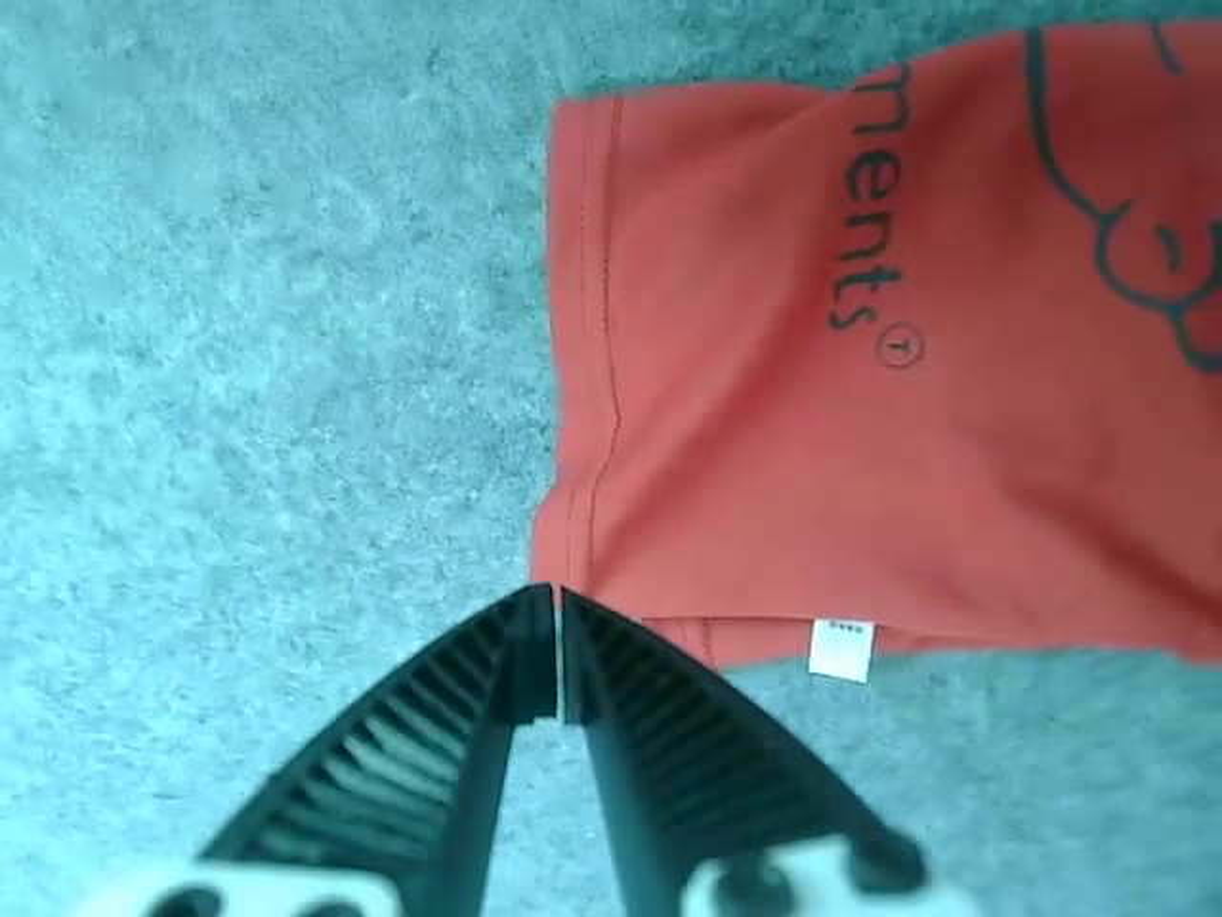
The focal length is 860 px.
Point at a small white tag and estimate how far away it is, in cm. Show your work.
Position in the image: (842, 644)
Endpoints: (812, 645), (871, 653)
Span in the image = √((871 − 812)² + (653 − 645)²) = 60 px
Physical span ≈ 1.6 cm
Depth = focal length × physical span / span in the image = 860 × 1.6 / 60 = 22.9 cm
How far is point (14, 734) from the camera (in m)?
0.308
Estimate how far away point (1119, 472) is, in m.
0.187
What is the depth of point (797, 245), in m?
0.192
